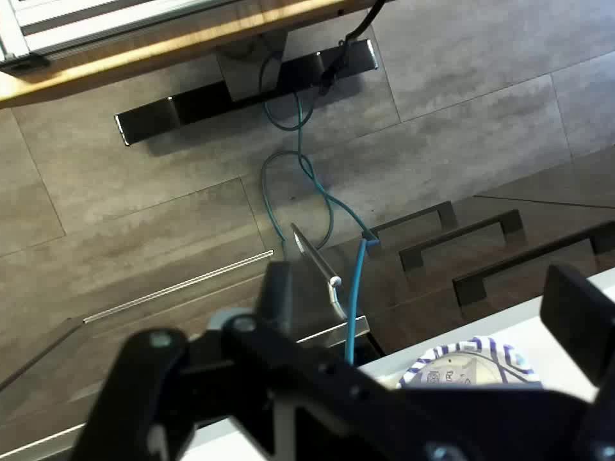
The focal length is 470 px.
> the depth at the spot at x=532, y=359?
Approximately 0.437 meters.
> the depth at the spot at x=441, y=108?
Approximately 1.232 meters.
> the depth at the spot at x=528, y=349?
Approximately 0.436 meters.
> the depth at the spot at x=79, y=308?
Approximately 1.210 meters.
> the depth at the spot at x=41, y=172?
Approximately 1.165 meters.
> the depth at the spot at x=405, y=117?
Approximately 1.226 meters.
